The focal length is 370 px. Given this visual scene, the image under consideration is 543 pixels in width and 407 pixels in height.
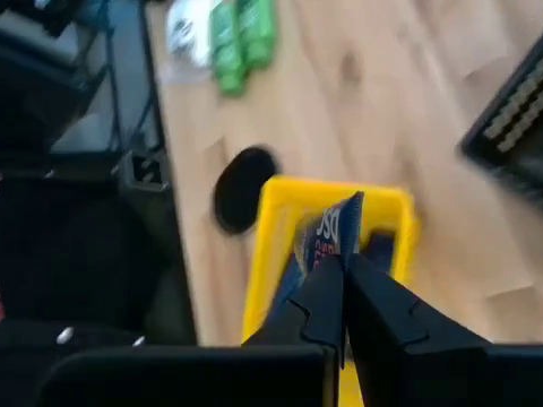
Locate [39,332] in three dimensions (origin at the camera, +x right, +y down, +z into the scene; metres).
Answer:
(-0.352, 0.198, 0.597)

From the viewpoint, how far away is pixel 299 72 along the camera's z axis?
1.108ft

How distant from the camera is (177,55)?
1.458ft

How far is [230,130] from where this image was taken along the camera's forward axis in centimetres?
39.3

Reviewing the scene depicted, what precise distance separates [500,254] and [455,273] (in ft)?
0.100

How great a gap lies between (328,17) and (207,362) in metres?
0.343

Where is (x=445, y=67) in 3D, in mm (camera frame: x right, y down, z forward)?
(124, -97, 248)

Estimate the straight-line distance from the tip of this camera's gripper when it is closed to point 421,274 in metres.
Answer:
0.163

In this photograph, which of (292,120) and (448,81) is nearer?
(448,81)

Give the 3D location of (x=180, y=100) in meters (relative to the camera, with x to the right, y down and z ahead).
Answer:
(-0.108, -0.125, 0.456)

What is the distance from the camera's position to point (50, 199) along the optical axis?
62.8cm

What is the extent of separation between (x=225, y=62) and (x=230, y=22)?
1.64 inches

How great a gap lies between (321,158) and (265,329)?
25.9cm

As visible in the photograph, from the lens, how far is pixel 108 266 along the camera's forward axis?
0.669m

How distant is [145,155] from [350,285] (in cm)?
39.5

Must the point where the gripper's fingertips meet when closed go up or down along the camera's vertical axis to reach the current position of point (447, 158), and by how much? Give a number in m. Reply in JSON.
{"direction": "up", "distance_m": 0.049}

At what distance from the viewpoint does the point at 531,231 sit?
20.3cm

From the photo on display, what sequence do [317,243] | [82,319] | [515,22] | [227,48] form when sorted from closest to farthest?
1. [317,243]
2. [515,22]
3. [227,48]
4. [82,319]

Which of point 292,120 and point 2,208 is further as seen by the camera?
point 2,208

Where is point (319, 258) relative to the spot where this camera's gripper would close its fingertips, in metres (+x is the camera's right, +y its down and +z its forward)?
(-0.007, -0.001, 0.007)

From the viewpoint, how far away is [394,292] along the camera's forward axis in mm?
76

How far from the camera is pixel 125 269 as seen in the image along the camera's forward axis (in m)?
0.689

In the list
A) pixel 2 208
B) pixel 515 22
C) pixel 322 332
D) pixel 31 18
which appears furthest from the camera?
pixel 31 18

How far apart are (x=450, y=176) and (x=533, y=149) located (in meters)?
0.054

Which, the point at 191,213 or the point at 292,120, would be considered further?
the point at 191,213

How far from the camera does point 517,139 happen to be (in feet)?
0.635

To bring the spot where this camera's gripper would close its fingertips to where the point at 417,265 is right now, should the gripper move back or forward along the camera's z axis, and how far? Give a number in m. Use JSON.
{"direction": "forward", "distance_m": 0.140}
